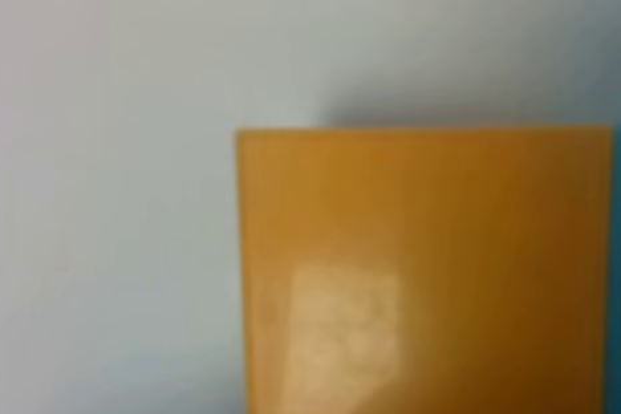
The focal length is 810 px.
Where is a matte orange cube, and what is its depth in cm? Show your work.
Pixel: (425, 266)
Edge pixels: (246, 308), (604, 308)
Size in pixels = 604 − 246 = 358 px
Physical size ≈ 4.6 cm
Depth = focal length × physical size ÷ size in pixels = 810 × 4.6 ÷ 358 = 10.4 cm
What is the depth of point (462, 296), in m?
0.104
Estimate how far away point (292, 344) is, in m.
0.106
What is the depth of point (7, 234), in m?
0.148
